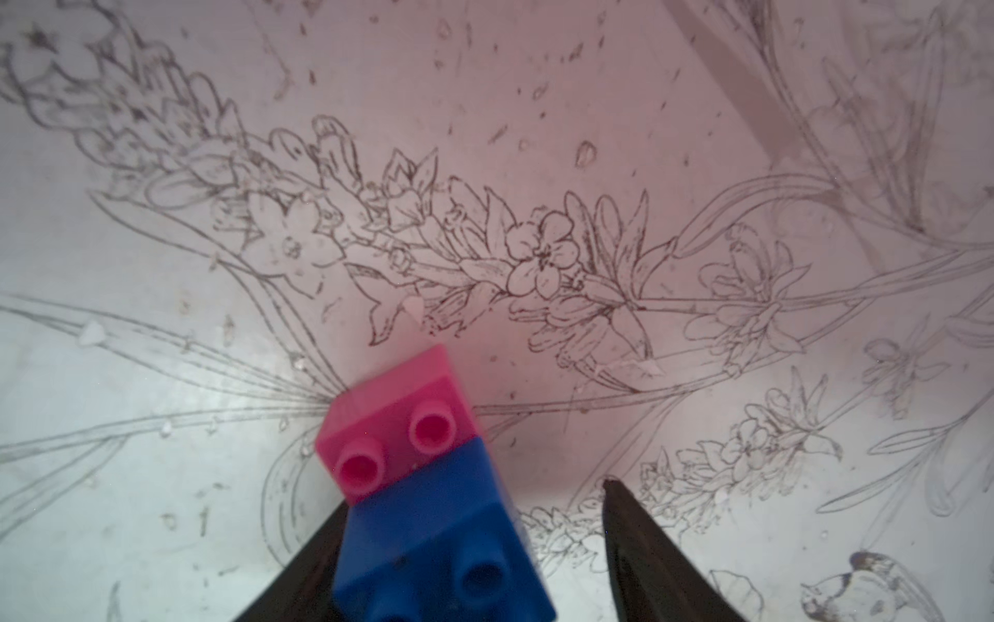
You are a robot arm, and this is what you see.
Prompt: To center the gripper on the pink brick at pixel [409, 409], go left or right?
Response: Going by the photo, left.

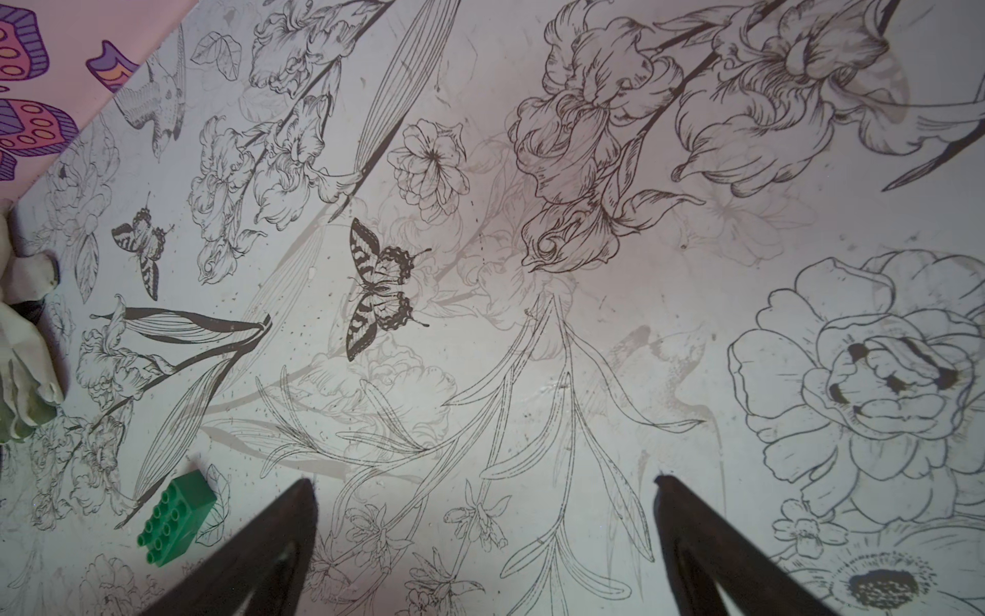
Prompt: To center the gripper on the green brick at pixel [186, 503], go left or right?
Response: Going by the photo, left.

